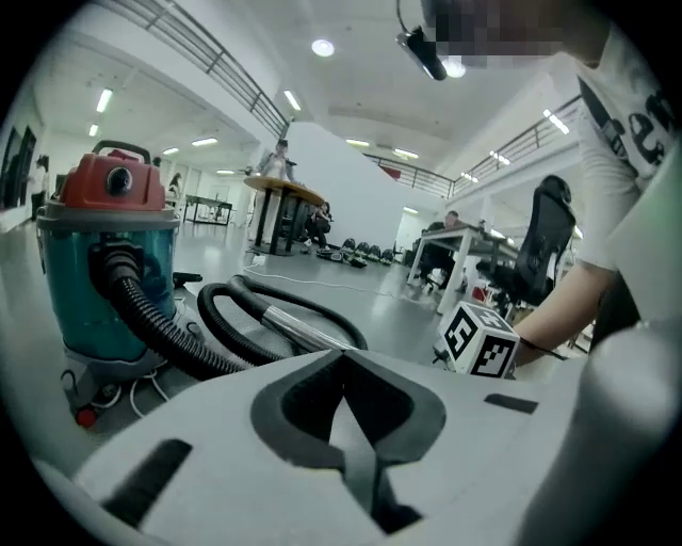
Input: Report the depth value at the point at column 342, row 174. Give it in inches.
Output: 160.5 inches
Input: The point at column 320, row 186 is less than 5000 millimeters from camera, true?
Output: yes
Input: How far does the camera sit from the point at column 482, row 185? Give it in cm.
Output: 295.4 centimeters
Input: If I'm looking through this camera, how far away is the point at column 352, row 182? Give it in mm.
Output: 4114 millimeters
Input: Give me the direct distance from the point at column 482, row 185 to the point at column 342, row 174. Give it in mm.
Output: 3692 millimeters
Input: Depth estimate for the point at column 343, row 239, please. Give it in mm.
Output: 4392 millimeters
